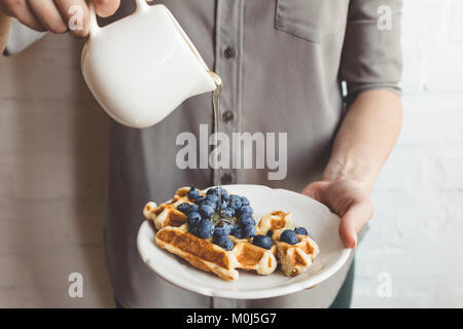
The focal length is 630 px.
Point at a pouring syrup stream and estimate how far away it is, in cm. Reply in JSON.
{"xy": [218, 173], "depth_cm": 71.5}
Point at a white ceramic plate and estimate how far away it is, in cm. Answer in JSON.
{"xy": [252, 280], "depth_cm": 62.9}
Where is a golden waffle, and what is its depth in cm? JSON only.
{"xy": [242, 247], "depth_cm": 65.7}
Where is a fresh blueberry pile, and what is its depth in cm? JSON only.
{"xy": [219, 227], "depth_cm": 66.9}
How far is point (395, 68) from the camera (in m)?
0.861
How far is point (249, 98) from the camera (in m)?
0.792
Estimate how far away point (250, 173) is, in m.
0.823
